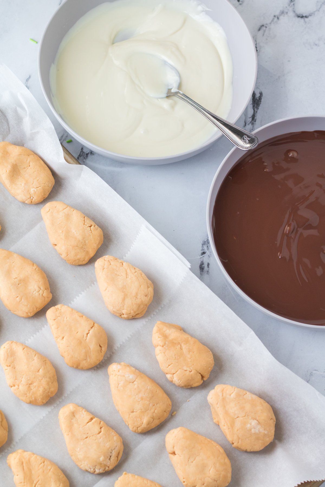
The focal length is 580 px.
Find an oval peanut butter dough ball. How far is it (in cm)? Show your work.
Location: (138, 398)
Endpoints: (111, 364), (158, 424)
Span in the image = √((158 - 111)² + (424 - 364)²) = 76 px
True span ≈ 6.8 cm
Distance from the camera = focal length · true span / span in the image = 580 · 6.8 / 76 = 51.9 cm
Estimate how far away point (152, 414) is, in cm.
51.5
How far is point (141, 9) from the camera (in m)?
0.593
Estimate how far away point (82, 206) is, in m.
0.570
